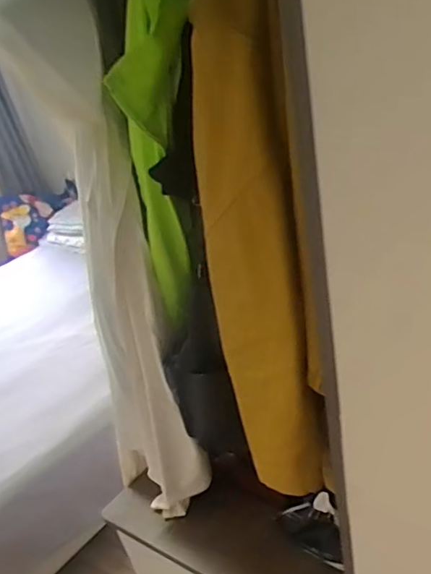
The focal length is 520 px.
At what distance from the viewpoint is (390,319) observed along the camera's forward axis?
64.2 cm

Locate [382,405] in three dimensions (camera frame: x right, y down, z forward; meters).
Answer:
(0.218, 0.155, 0.652)

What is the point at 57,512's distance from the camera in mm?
1484

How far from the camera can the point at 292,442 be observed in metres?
0.645

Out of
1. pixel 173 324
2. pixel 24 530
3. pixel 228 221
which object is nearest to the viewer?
pixel 228 221

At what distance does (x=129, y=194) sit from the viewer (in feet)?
2.554

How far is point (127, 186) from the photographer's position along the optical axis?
0.773 metres

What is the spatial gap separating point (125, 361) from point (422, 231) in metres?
0.502

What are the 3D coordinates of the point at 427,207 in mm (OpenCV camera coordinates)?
(255, -94, 628)

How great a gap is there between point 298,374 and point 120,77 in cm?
39.4

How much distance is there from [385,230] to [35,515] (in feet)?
4.243

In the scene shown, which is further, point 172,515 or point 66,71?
point 172,515

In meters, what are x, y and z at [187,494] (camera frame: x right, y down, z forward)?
(-0.054, 0.402, 0.972)

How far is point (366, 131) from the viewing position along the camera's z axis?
0.593 meters

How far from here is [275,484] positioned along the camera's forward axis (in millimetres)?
698

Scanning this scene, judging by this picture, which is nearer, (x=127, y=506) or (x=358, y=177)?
(x=358, y=177)

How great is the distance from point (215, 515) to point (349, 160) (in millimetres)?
736

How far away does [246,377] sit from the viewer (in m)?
0.667

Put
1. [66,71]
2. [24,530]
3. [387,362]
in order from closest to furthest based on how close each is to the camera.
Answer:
[387,362], [66,71], [24,530]

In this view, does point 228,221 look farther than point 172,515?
No

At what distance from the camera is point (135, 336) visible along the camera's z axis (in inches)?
33.00

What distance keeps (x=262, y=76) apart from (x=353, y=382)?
36.9 centimetres

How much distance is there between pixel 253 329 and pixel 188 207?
0.750 ft
